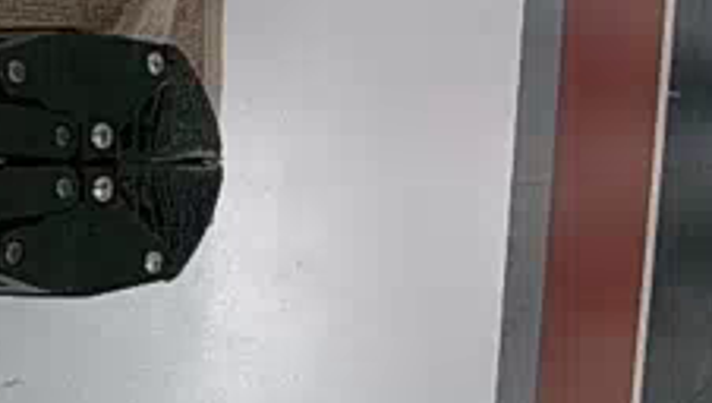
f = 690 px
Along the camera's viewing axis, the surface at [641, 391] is 115.5 inches out.
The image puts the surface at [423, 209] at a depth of 14.1 inches.
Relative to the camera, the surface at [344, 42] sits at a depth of 12.1 inches.
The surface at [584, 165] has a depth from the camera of 89.0 inches.
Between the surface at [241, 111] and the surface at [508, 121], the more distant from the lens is the surface at [508, 121].
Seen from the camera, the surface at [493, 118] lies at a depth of 15.4 inches.
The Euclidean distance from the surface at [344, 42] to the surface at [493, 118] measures 4.8 inches.
